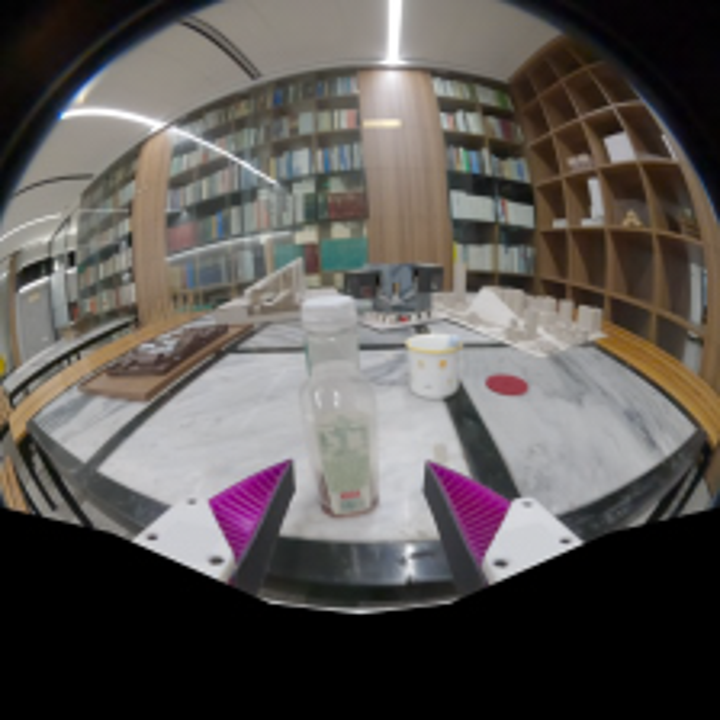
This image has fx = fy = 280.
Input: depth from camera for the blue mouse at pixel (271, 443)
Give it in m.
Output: I can't spot any blue mouse.
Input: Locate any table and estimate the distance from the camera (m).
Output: (580, 419), 0.348m
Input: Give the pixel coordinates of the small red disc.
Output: (506, 384)
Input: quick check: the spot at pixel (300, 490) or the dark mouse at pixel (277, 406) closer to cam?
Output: I can't tell, because I don't see any dark mouse.
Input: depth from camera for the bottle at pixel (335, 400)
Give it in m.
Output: 0.204m, roughly.
